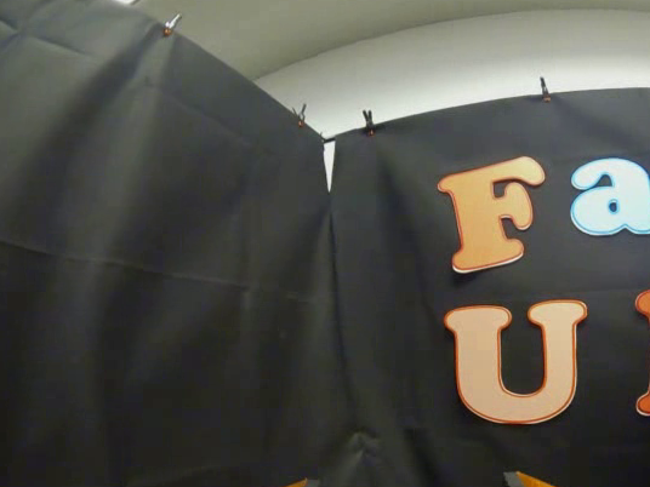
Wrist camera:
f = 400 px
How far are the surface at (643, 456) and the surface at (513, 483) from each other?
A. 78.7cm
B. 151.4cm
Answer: A. 78.7cm
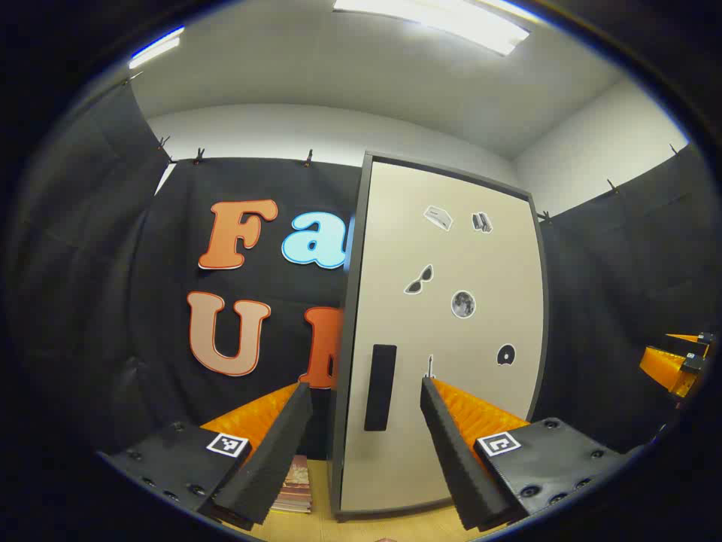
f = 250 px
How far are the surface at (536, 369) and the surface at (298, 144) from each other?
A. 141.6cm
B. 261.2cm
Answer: A. 141.6cm
